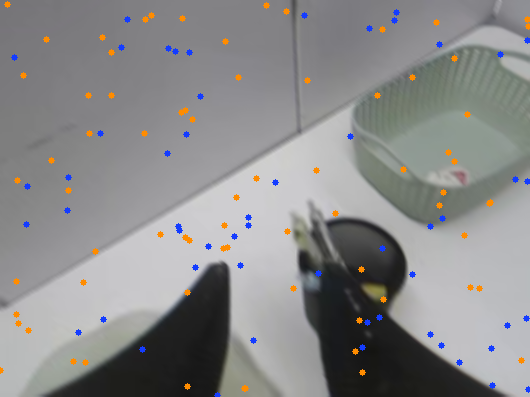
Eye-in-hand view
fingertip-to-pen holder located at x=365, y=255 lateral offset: right by 0.08 m
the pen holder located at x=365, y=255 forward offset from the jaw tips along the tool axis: 0.19 m
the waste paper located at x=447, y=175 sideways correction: right by 0.19 m
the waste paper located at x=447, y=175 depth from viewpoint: 0.44 m
